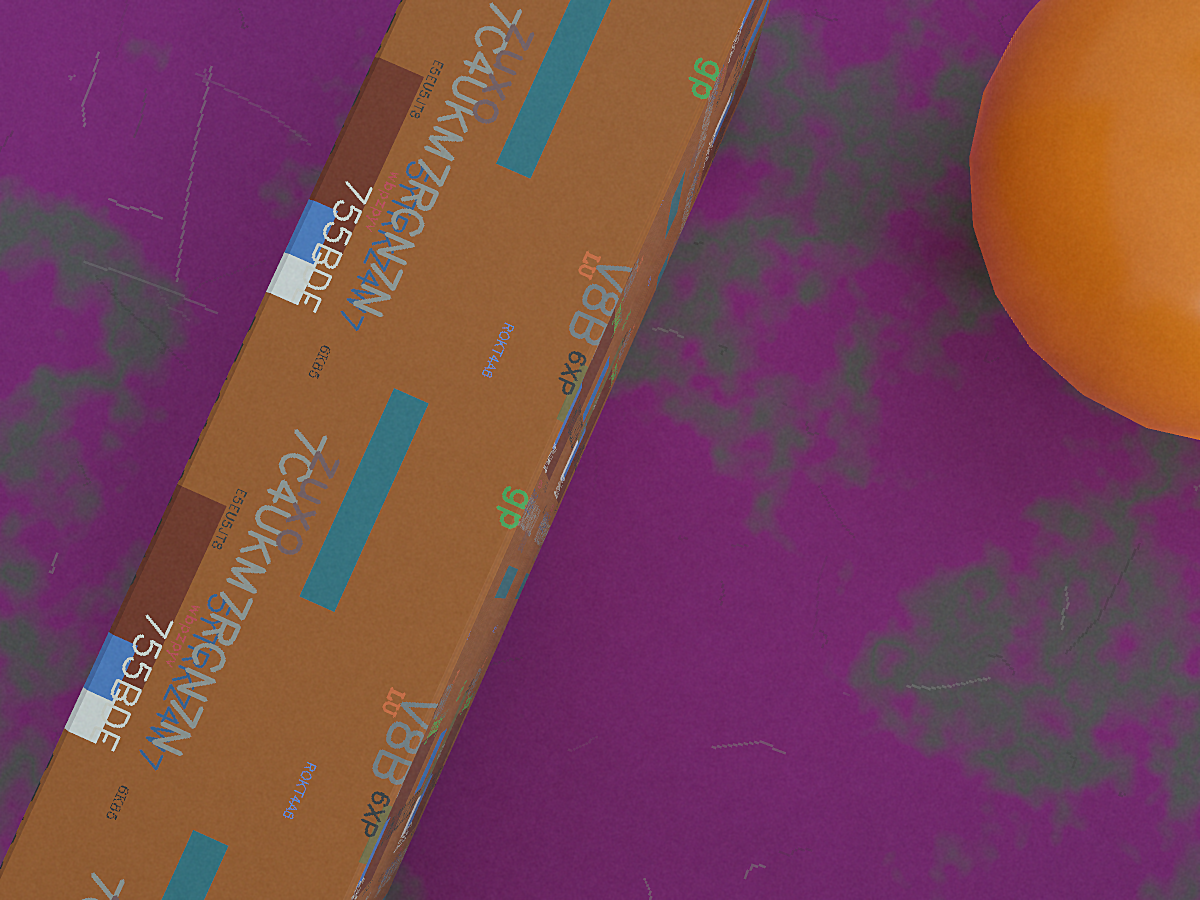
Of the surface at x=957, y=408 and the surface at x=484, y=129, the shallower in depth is the surface at x=484, y=129.
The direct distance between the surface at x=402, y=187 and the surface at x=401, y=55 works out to 1.6 cm.
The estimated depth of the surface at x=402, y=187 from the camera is 22.0 cm.
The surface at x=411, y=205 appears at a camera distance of 22.0 cm.
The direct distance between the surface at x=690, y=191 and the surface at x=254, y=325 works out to 8.5 cm.
